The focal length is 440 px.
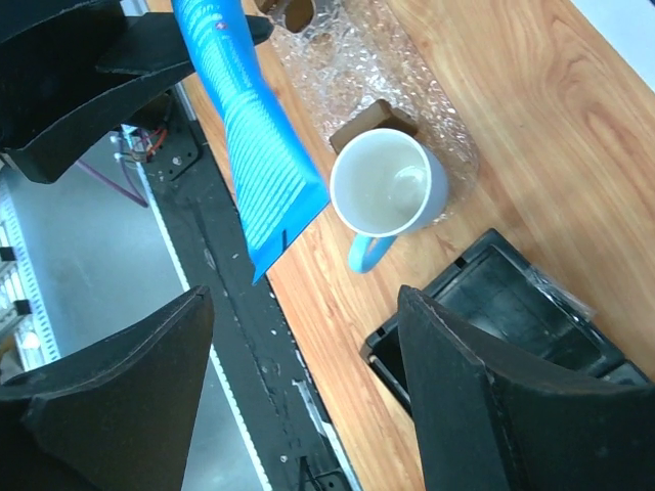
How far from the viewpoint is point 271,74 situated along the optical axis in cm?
51.3

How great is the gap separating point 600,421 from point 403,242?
0.40 m

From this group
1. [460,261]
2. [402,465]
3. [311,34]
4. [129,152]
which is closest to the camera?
[460,261]

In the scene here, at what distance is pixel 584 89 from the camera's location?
367 millimetres

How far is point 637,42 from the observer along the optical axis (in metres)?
0.35

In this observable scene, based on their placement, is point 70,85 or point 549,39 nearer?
point 70,85

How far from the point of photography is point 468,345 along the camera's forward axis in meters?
0.09

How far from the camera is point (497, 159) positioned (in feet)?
1.31

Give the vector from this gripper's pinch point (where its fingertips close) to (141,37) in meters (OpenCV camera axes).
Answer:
(-0.072, -0.113, 0.048)

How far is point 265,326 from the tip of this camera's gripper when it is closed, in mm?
391

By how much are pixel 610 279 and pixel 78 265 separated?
725mm

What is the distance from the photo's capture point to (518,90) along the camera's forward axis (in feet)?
1.28

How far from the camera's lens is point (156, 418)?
0.300ft

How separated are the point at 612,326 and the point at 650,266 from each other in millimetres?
55

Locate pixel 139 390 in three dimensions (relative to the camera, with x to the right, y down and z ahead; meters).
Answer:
(-0.036, 0.028, 0.083)

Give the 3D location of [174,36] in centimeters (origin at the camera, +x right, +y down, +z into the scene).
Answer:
(-6.9, -9.5, 19.4)

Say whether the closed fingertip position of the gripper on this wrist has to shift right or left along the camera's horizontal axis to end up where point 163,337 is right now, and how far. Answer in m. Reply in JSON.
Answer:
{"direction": "left", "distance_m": 0.023}

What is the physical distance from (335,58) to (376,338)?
0.819 ft

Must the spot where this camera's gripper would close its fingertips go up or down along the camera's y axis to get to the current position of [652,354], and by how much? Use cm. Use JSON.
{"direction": "down", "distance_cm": 6.8}

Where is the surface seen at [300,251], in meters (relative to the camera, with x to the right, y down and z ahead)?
(-0.032, 0.006, 0.503)

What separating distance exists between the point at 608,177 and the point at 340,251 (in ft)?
0.82

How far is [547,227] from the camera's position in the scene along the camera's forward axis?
0.38 meters

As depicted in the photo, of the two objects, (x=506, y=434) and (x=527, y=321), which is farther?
(x=527, y=321)

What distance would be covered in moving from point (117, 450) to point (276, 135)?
9.1cm

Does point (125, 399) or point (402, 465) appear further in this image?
point (402, 465)

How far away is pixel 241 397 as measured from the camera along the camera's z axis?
545mm

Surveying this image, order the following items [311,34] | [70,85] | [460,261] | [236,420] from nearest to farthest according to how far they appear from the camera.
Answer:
[70,85], [460,261], [311,34], [236,420]
